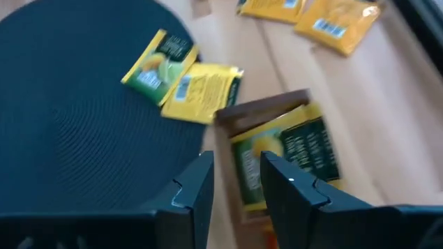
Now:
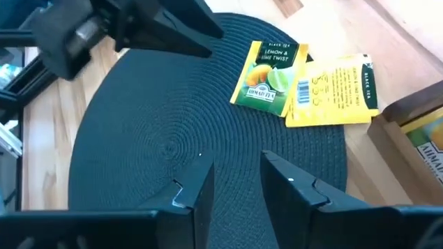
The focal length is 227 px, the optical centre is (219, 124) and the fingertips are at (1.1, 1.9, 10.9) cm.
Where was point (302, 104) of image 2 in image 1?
[178, 99]
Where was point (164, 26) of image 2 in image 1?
out of view
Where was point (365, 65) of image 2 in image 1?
[236, 78]
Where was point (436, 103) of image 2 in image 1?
[262, 119]
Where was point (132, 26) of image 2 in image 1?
out of view
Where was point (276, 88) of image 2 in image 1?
[162, 79]
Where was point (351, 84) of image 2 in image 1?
[220, 90]
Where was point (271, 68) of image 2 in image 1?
[164, 58]
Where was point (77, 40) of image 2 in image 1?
out of view
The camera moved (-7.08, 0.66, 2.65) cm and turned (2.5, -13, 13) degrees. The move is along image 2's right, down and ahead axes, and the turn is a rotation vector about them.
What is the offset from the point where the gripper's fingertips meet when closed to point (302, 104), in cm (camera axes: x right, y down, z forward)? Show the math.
In image 1: (178, 99)
Lens distortion: small
Corrected for the turn = (178, 99) rotated by (-2.5, 13, -13) degrees = (226, 113)
Disparity in x = 226 - 302 = -76 px
Pixels from centre = 226 - 219 = 7 px
Depth = (focal length · move right - pixels from centre · move ahead) / disparity = (227 · (-7.08) - 7 · 2.65) / (-76) = (-1607.16 - 18.55) / (-76) = -1625.71 / (-76) = 21.4 cm
Right of the camera = (x - centre x) · depth / focal length = (302 - 219) · 21.4 / 227 = 7.8 cm
Down from the camera = (y - centre y) · depth / focal length = (104 - 124) · 21.4 / 227 = -1.9 cm
Offset = (right, down, depth) - fingertips = (7.8, -1.9, 21.4) - (1.1, 1.9, 10.9) = (6.7, -3.8, 10.5) cm
Between the fingers? no
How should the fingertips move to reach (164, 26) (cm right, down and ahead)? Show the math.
In image 1: out of view, so can't triangulate
Estimated depth ≈ 17.4 cm
Right of the camera = (x - centre x) · depth / focal length = (164 - 219) · 17.4 / 227 = -4.2 cm
Down from the camera = (y - centre y) · depth / focal length = (26 - 124) · 17.4 / 227 = -7.5 cm
Offset = (right, down, depth) - fingertips = (-4.2, -7.5, 17.4) - (1.1, 1.9, 10.9) = (-5.3, -9.4, 6.5) cm
Between the fingers? no
